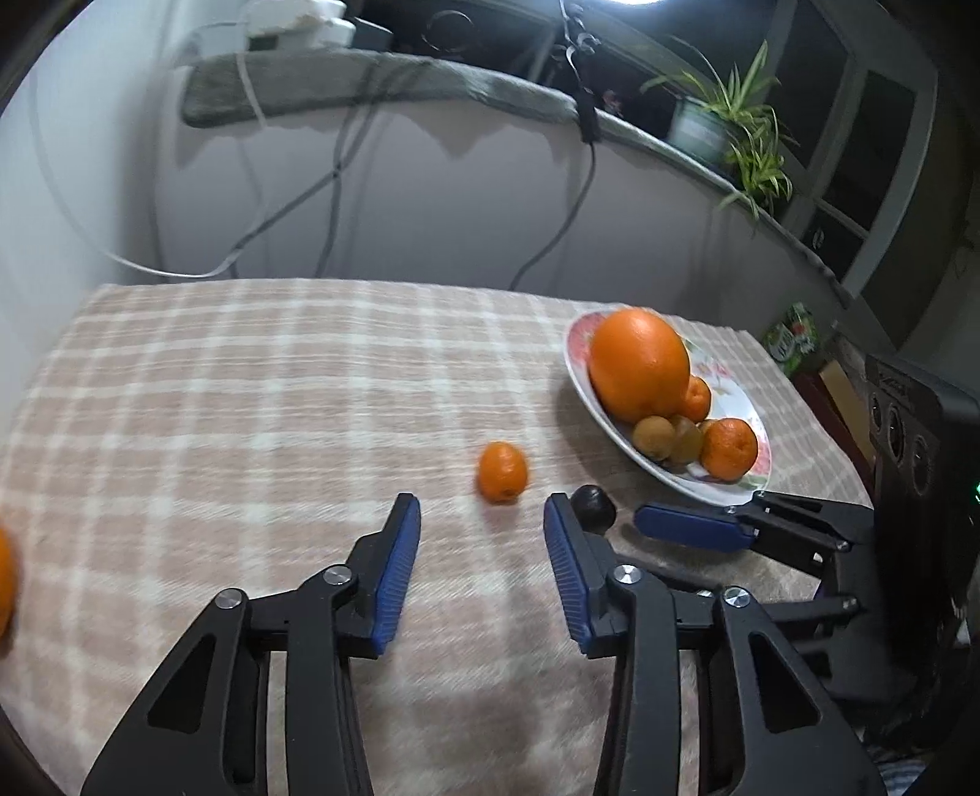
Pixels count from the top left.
Prompt: How far from the camera would you say the small orange near (501, 471) is (m)? Format: JSON
Response: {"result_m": 0.169}

Prompt: I'm about to grab the small orange near (501, 471). How wide is it (m)? Format: JSON
Response: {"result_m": 0.023}

Prompt: How far is the white floral plate near (729, 401) from the dark fruit near (593, 509) (m)? Format: JSON
Response: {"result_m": 0.185}

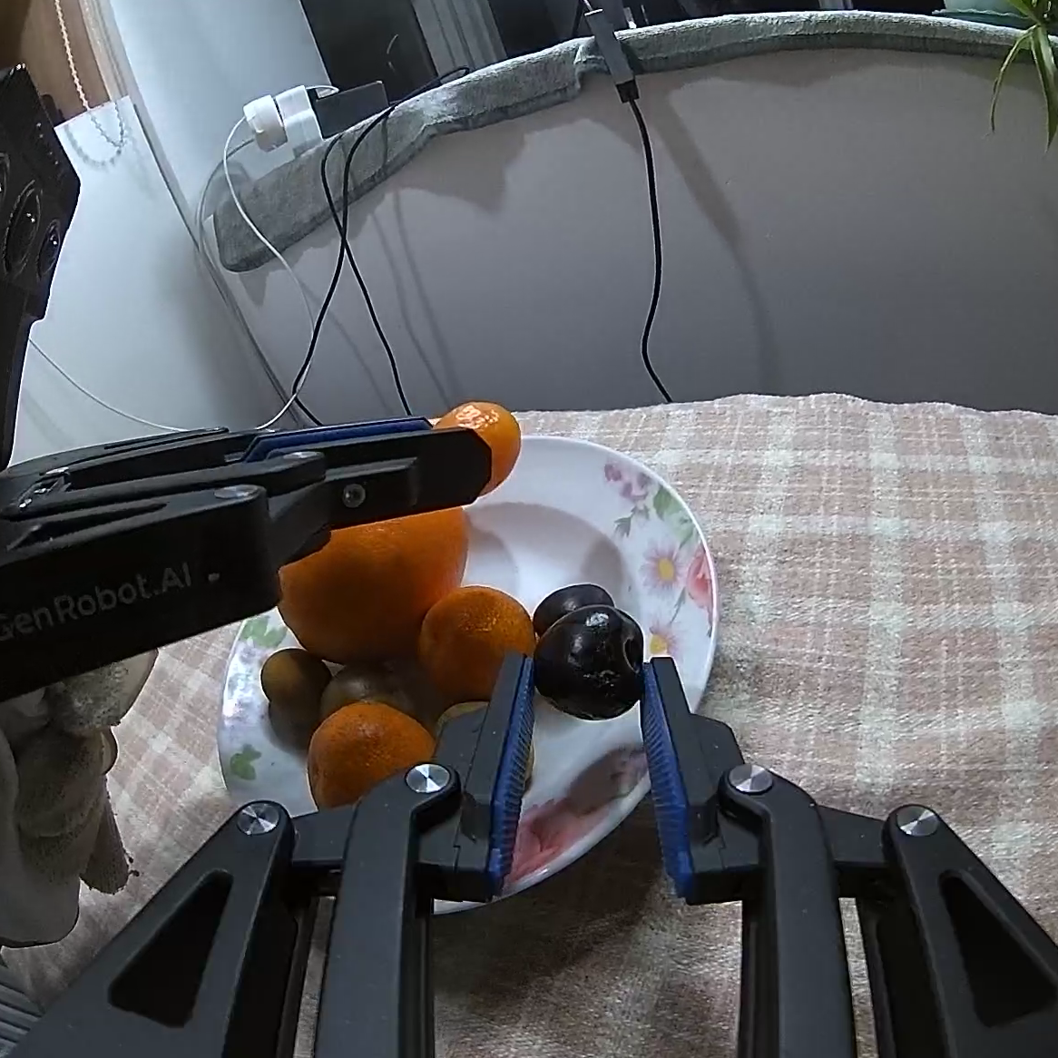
Prompt: How far from the camera would you say the dark fruit near (588, 652) is (m)? Format: JSON
Response: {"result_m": 0.113}

Prompt: I'm about to grab the dark fruit near (588, 652). How wide is it (m)? Format: JSON
Response: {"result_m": 0.023}

Prompt: How far is the orange near (357, 599) from the plate near (578, 509) (m)? Format: JSON
Response: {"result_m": 0.086}

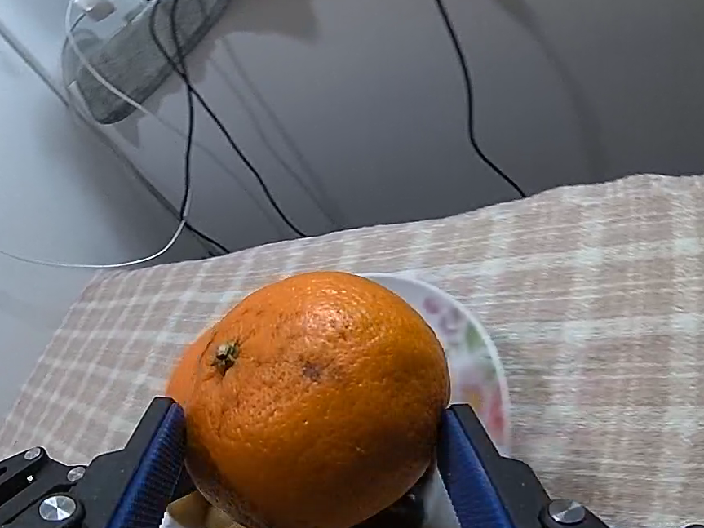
Prompt: How far from the camera would you say the orange near (317, 395) is (m)? Format: JSON
Response: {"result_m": 0.103}

Prompt: I'm about to grab the orange near (317, 395). How wide is it (m)? Format: JSON
Response: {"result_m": 0.068}

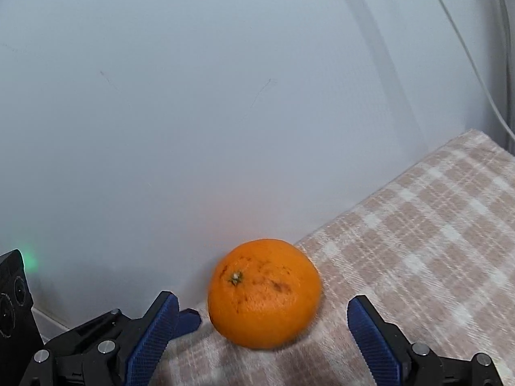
Prompt: How far from the camera would you say the orange is (m)? Format: JSON
Response: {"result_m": 0.127}

